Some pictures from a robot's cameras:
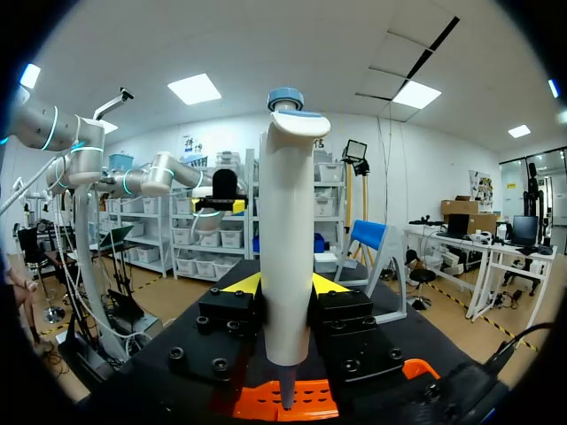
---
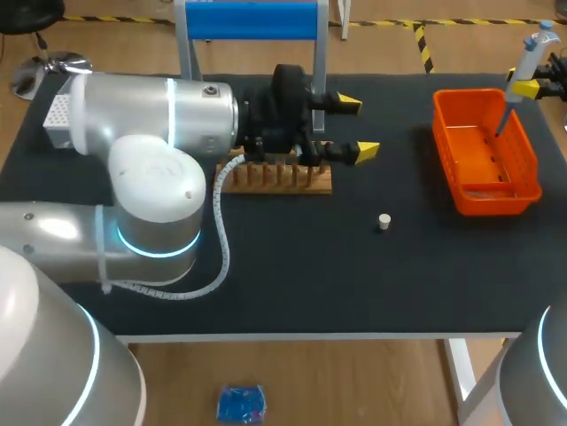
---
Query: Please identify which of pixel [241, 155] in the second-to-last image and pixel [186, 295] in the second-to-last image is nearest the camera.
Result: Pixel [186, 295] in the second-to-last image.
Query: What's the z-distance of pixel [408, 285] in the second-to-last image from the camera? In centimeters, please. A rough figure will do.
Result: 205 centimetres.
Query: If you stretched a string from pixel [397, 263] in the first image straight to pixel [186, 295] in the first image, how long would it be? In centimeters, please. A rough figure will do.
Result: 230 centimetres.
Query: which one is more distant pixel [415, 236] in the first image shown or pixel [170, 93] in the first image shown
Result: Pixel [415, 236] in the first image shown.
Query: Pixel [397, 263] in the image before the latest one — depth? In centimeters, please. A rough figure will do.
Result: 39 centimetres.
